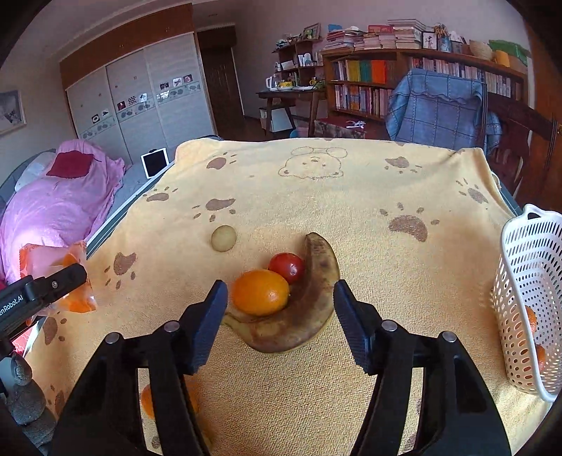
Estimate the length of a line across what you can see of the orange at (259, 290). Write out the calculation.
True span ≈ 3.5 cm
Opposite edges: (259, 269), (259, 316)
Span in the image = 316 − 269 = 47 px
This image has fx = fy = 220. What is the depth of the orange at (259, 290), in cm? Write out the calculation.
Depth = focal length × true span / span in the image = 220 × 3.5 / 47 = 16.4 cm
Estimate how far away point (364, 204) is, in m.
0.247
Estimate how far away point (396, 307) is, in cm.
15.1
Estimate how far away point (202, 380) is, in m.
0.129
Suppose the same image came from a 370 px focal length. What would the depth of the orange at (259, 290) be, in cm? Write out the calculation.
Depth = focal length × true span / span in the image = 370 × 3.5 / 47 = 27.6 cm
